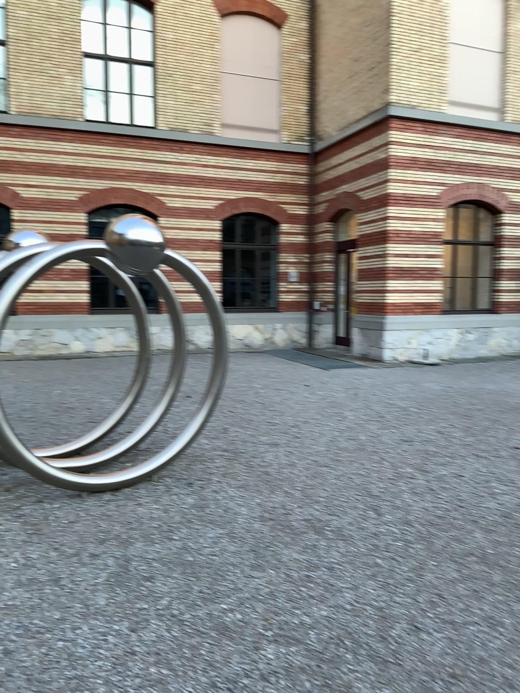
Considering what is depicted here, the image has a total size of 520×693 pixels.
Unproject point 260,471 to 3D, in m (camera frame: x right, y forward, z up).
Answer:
(0.01, 4.93, -1.13)

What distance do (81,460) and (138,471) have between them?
49 cm

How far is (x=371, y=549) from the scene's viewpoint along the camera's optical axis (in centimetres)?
356

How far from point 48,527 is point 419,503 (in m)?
2.63

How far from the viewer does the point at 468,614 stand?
9.47 feet

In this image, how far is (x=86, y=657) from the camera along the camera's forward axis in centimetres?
252

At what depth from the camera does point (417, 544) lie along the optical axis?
3643 millimetres

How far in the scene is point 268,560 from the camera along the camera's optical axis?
11.2 feet

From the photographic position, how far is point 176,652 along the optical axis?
101 inches

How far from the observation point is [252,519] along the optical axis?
398cm

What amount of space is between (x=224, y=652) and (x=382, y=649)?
708 millimetres

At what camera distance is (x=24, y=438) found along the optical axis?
4.96 metres

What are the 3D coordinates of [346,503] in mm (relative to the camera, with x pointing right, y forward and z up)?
(652, 4277, -1222)

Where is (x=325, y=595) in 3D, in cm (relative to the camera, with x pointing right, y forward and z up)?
(35, 303, -135)

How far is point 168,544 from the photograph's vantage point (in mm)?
3604
